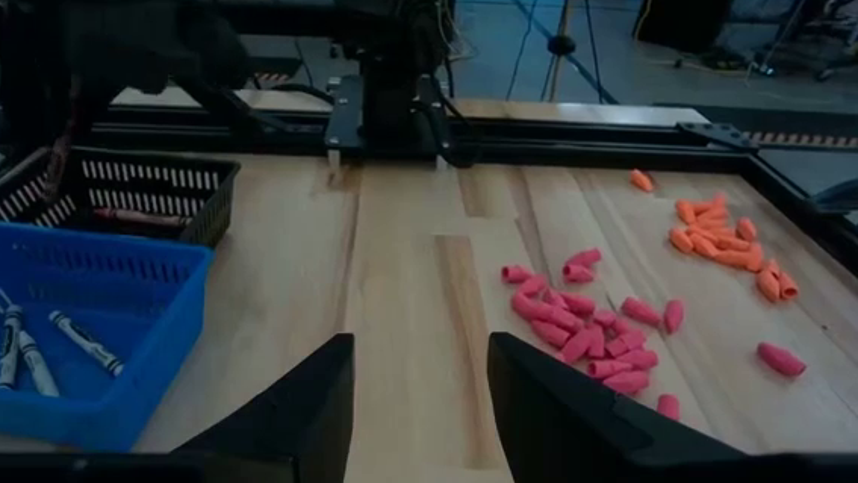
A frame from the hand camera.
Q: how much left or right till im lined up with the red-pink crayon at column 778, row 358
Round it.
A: Right by 23 centimeters
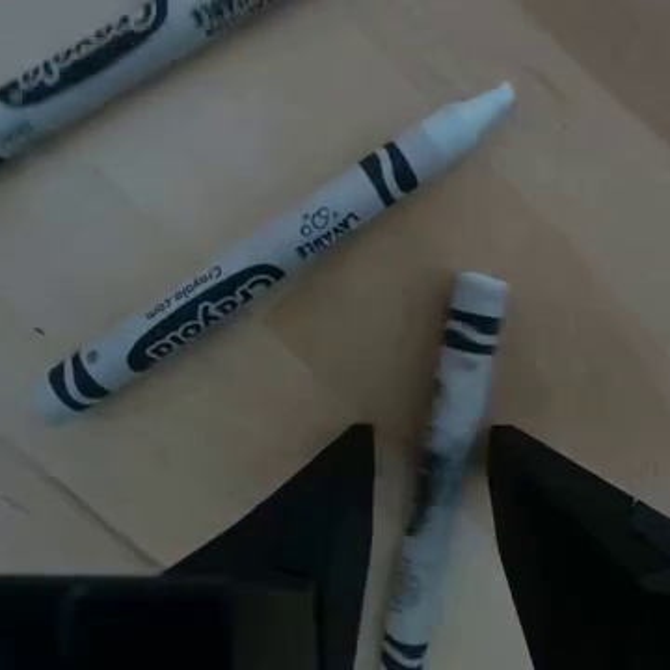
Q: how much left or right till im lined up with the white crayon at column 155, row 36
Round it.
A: Left by 4 centimeters
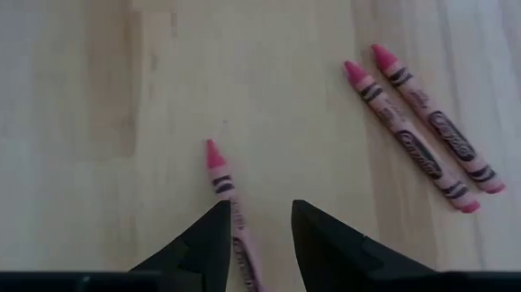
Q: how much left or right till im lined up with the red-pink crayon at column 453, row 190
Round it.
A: Right by 9 centimeters
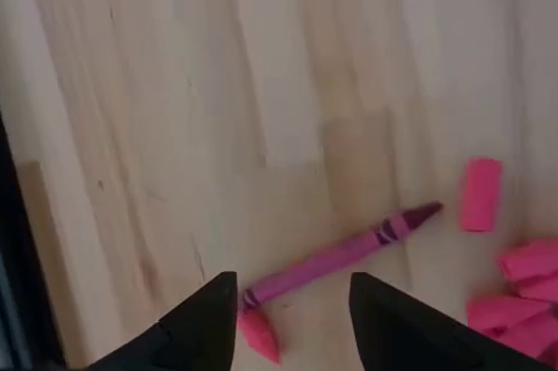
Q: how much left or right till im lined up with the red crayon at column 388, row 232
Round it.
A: Right by 3 centimeters
